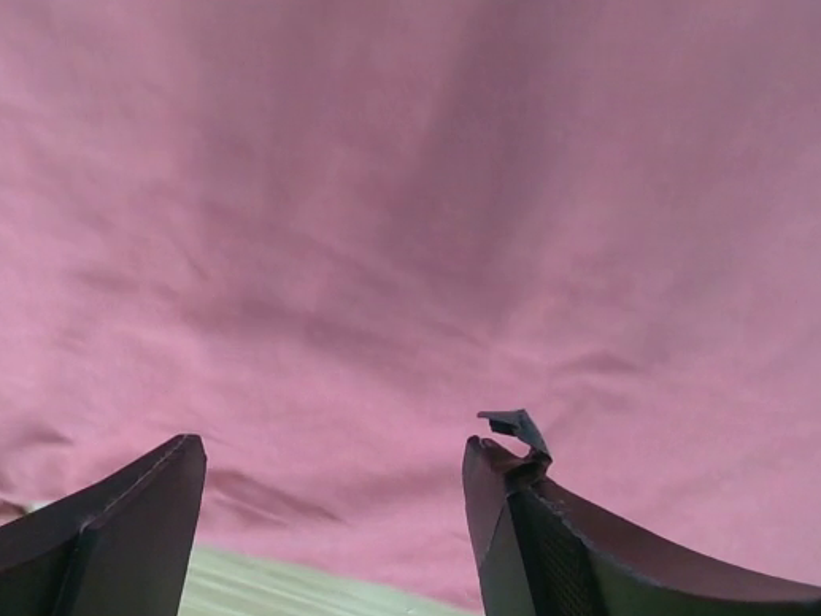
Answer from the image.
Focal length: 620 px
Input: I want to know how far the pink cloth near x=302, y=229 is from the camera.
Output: ~15.9cm
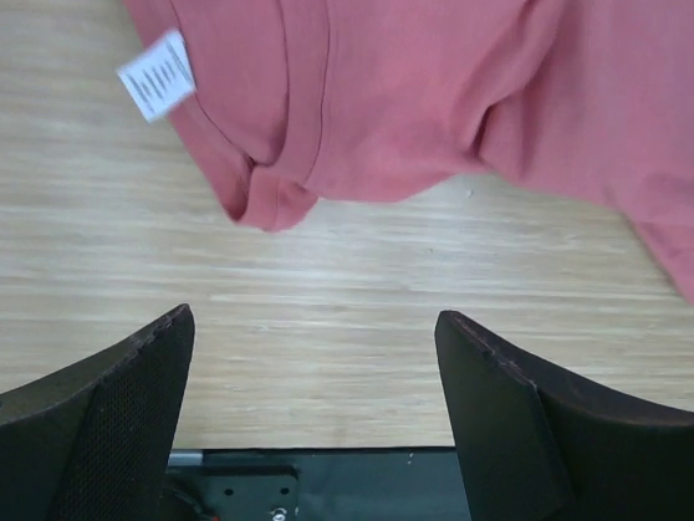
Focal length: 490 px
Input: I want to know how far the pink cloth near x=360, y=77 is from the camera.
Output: ~24.2cm
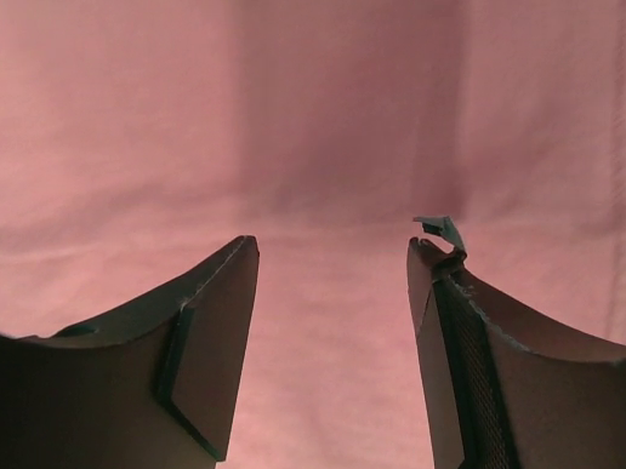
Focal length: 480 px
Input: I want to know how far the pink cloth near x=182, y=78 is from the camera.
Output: ~15.6cm
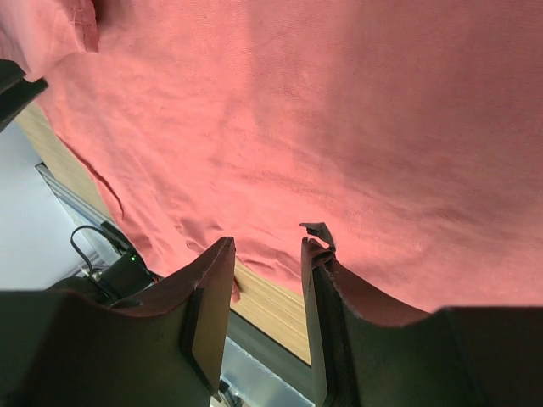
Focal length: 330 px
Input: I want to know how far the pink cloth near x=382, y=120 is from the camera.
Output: ~12.7cm
